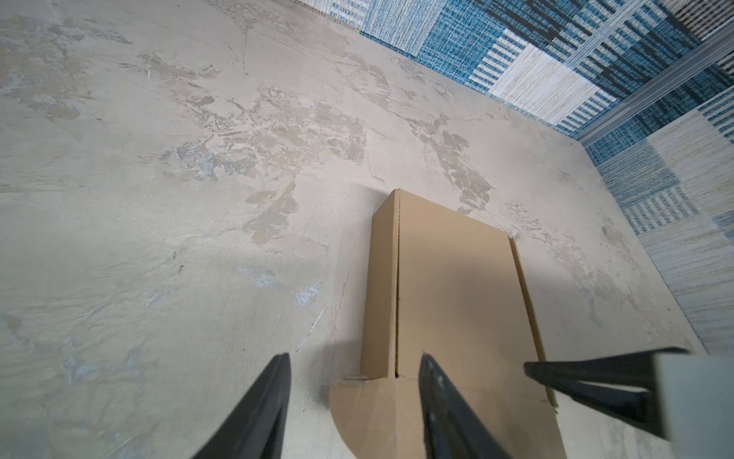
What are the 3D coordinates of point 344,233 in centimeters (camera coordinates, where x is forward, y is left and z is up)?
(26.4, 0.9, -1.2)

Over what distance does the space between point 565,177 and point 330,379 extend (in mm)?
641

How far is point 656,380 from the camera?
13.3 cm

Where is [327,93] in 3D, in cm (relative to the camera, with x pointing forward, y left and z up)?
(35.8, 3.4, 16.7)

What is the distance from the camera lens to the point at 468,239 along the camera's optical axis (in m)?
0.260

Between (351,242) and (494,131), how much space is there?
1.419 ft

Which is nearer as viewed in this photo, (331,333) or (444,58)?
(331,333)

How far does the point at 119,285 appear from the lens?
0.570 ft

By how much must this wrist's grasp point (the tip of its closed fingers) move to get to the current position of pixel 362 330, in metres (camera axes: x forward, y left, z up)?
(0.133, -0.010, -0.039)

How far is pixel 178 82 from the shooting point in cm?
26.8

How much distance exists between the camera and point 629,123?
657 mm

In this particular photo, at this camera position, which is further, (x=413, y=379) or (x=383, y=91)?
(x=383, y=91)

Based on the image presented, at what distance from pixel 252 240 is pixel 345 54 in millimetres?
348

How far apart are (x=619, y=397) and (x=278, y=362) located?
0.719ft

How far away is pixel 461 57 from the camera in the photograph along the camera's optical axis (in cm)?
55.9

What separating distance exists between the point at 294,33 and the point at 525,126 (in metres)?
0.539

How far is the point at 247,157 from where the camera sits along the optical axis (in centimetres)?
26.0

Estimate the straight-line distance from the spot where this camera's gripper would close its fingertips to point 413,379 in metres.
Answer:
0.100

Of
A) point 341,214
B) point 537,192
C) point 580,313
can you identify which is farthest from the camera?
point 537,192

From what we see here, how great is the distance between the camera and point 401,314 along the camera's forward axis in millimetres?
191

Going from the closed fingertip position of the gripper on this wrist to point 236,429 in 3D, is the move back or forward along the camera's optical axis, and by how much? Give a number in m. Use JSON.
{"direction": "back", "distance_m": 0.032}

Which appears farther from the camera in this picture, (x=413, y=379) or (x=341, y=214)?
(x=341, y=214)

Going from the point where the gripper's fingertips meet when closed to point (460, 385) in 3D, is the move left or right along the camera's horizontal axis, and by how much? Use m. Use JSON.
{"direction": "right", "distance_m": 0.079}

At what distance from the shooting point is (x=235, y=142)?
26.2 cm

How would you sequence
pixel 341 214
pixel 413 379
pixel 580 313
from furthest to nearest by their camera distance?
1. pixel 580 313
2. pixel 341 214
3. pixel 413 379

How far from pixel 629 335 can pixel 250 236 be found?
0.552 meters

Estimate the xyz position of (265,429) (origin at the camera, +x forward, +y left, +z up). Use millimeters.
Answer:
(72, 24, -55)
